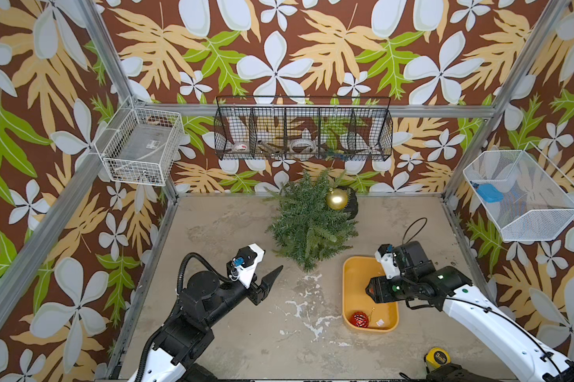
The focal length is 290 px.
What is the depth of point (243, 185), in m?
1.243
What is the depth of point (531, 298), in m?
0.820
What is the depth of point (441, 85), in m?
0.906
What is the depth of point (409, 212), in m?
1.174
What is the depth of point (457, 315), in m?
0.531
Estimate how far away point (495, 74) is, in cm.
87.9
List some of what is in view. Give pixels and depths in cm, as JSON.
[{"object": "white mesh basket", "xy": [538, 204], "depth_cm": 79.2}, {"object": "yellow tape measure", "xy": [435, 357], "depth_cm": 80.2}, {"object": "black wire basket", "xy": [340, 128], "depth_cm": 99.1}, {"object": "white wire basket", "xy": [140, 145], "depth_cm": 87.0}, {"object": "blue object in basket", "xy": [488, 191], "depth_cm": 87.7}]
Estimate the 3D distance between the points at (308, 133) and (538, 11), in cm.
69.2
